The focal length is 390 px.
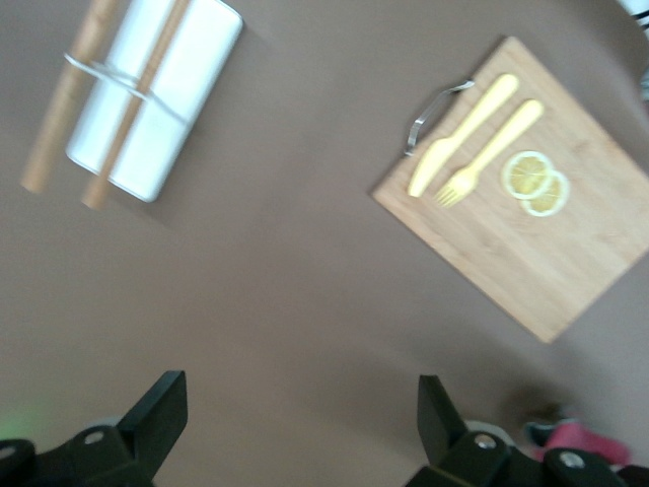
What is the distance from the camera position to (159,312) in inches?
20.70

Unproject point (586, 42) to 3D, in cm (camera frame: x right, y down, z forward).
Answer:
(30.4, -24.2, 45.8)

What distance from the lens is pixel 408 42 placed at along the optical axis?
1.474 ft

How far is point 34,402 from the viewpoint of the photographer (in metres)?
0.553

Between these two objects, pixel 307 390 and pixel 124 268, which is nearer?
pixel 124 268

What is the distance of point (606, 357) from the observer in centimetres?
58.0

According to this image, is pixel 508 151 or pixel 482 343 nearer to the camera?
pixel 508 151

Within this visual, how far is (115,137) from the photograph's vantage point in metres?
0.365

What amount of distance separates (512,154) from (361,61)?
0.214m

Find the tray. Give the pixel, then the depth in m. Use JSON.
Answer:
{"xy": [188, 97], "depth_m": 0.447}

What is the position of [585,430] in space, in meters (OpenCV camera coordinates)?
(0.341, 0.242, 0.515)

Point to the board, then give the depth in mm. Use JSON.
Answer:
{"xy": [568, 263], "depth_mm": 525}

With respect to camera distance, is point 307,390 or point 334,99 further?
point 307,390

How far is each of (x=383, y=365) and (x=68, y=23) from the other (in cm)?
57.0

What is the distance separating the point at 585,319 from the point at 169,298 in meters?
0.583

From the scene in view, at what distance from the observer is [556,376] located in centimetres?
58.5

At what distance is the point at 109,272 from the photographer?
0.507 m

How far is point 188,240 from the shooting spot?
1.644ft

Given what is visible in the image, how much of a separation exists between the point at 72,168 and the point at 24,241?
0.117 metres
